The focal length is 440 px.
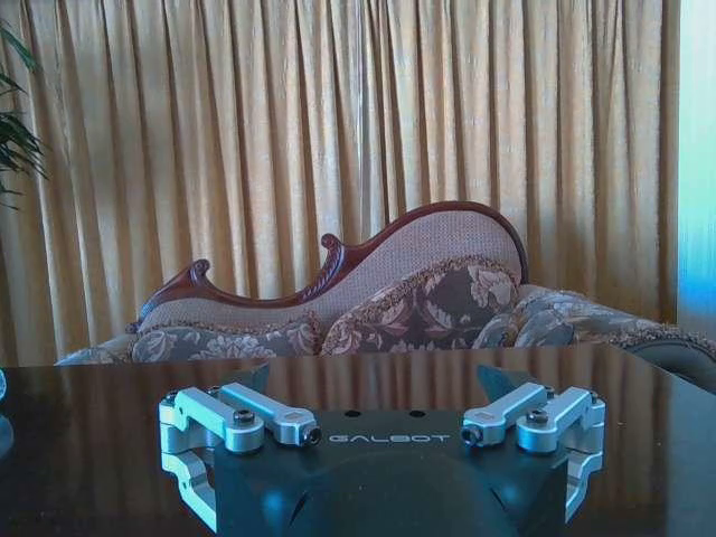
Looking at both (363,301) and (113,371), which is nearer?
(113,371)

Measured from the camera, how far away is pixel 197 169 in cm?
236.7

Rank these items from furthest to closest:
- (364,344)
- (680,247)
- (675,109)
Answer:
(675,109) > (680,247) > (364,344)

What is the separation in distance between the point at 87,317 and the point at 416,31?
2379 mm

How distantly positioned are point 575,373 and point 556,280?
200.0 centimetres

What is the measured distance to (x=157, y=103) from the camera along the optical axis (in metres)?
2.34

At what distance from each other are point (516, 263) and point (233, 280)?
147.4cm

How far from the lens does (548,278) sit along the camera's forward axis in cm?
236.9

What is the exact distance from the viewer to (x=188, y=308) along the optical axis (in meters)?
1.81

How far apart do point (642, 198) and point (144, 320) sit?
8.332 feet

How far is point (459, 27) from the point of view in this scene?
2285 mm

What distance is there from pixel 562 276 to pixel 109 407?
7.688 feet

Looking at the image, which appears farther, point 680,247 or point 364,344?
point 680,247

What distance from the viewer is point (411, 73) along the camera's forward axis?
2.31 metres

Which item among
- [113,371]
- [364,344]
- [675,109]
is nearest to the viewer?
[113,371]

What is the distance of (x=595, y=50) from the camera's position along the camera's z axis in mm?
2275

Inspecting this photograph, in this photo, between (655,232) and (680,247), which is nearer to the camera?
(680,247)

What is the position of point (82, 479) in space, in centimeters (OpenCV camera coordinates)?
(-22.6, 17.4, 36.2)

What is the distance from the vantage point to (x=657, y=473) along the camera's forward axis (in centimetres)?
33.4

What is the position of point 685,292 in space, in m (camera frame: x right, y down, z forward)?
(1.452, 0.093, 1.899)

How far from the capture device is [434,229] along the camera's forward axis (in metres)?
1.79

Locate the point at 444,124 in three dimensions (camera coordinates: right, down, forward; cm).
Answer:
(48.7, -78.3, 233.2)

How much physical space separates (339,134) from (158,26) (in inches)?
43.95
